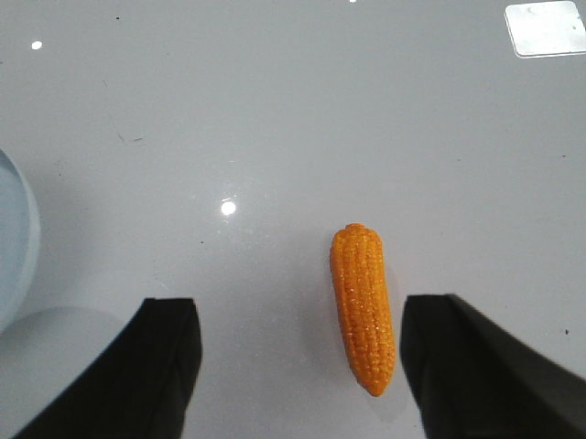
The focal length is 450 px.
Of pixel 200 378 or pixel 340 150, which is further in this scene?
pixel 340 150

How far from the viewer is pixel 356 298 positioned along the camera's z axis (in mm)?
361

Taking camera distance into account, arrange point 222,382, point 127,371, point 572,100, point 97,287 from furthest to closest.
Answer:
1. point 572,100
2. point 97,287
3. point 222,382
4. point 127,371

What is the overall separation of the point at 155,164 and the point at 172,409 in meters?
0.440

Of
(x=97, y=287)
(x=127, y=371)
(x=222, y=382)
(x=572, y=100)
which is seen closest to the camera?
(x=127, y=371)

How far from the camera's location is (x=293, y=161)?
48.1 cm

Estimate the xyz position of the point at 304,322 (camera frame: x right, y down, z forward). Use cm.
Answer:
(1.3, 10.0, 39.8)

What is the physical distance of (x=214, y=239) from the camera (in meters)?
0.447

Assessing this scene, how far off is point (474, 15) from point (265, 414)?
50.8 cm

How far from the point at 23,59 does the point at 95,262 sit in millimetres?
346

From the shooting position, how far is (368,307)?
0.357 m

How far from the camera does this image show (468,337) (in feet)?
0.310

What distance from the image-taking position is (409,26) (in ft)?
1.832

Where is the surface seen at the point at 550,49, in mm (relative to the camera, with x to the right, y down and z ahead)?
(295, -180, 515)

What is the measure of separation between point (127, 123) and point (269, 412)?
36.1 cm

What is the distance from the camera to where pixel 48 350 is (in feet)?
1.343

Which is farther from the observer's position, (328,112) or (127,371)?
(328,112)

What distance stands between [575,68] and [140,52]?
51.9 centimetres

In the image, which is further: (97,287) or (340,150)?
(340,150)

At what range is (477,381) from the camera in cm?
8.5

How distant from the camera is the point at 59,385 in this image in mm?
393

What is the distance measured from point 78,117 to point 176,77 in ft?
0.416

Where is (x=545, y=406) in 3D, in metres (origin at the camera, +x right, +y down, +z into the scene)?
(0.040, 0.031, 0.071)
